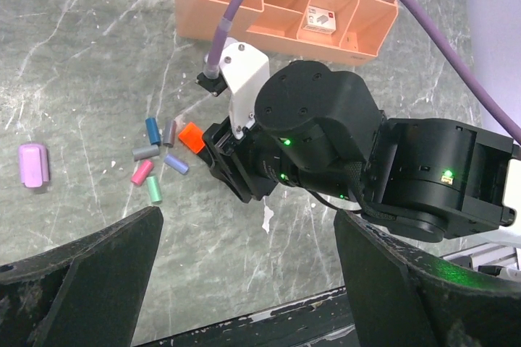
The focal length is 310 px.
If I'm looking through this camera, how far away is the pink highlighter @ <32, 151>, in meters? It's 0.310 meters away.
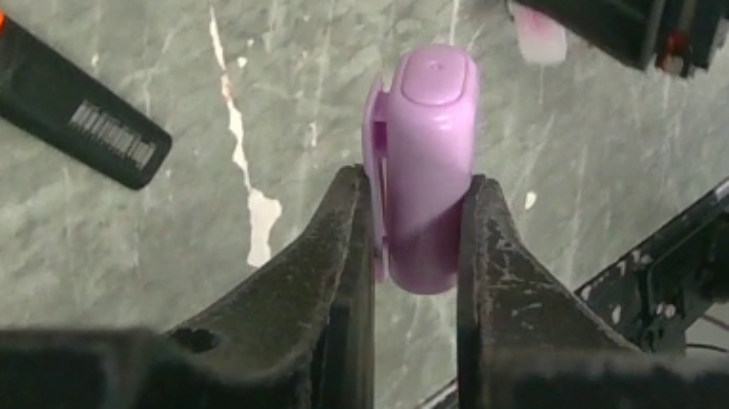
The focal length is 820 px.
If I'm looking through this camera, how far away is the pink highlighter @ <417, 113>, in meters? It's 0.124 meters away.
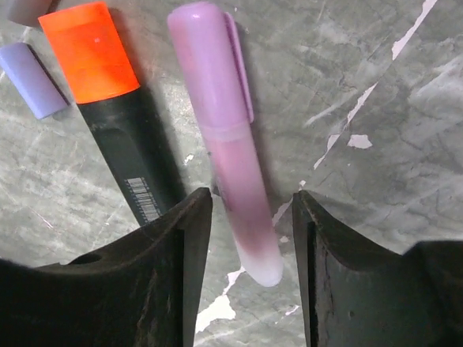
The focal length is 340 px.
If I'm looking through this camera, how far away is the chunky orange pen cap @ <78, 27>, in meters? It's 0.118 meters away.
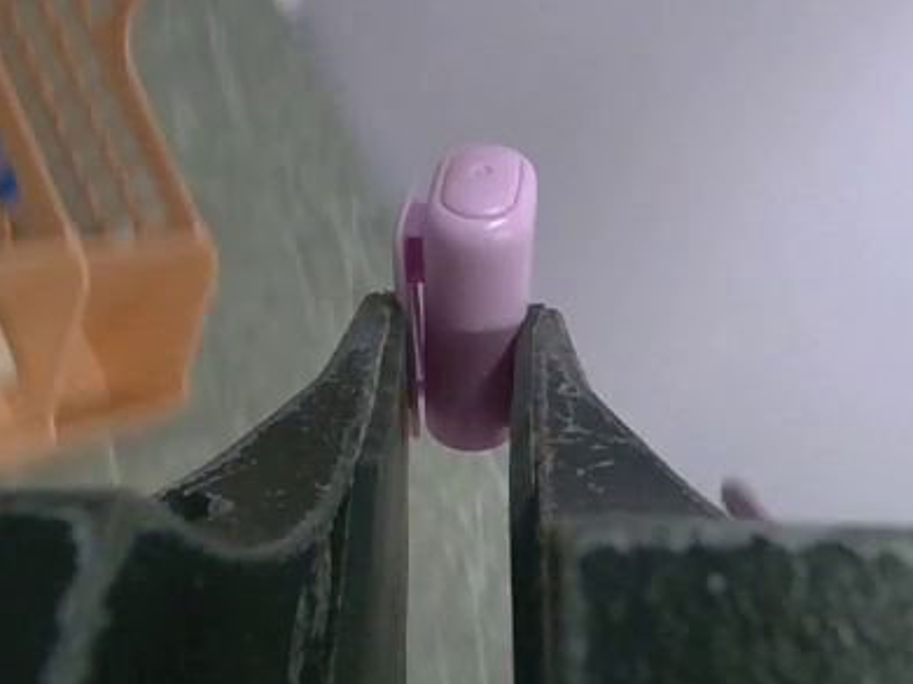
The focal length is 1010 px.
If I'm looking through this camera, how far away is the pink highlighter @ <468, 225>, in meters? It's 0.125 meters away.
